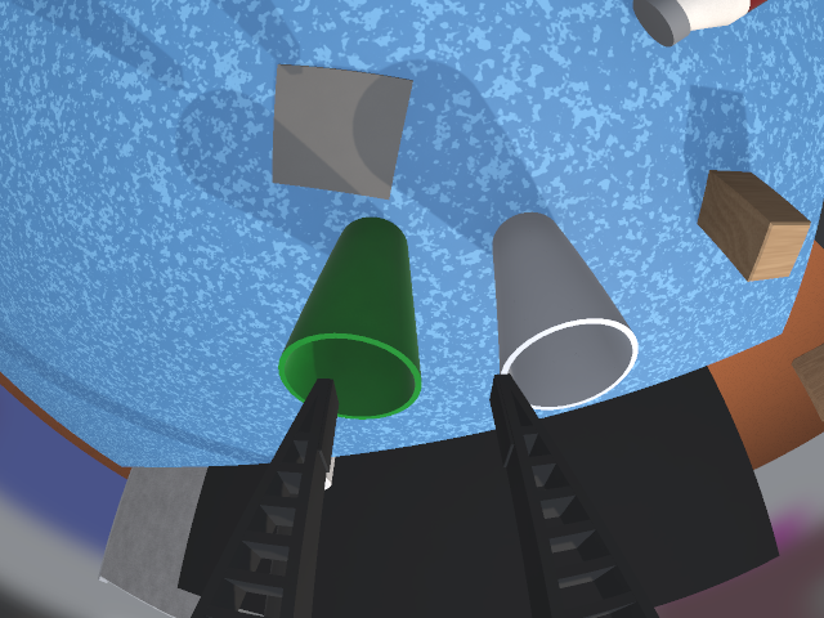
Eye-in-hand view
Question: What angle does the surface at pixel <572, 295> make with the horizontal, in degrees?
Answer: 85

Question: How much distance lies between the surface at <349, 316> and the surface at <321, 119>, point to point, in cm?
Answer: 11.5

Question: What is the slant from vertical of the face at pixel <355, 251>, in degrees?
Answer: 5

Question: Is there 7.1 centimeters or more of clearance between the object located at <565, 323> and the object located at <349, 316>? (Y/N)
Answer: N

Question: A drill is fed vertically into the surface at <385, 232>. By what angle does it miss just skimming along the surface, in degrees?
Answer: 5

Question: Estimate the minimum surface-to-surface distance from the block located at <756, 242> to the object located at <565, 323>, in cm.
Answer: 10.6

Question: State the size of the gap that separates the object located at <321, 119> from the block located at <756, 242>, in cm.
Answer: 20.5

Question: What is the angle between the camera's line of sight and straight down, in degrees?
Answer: 43

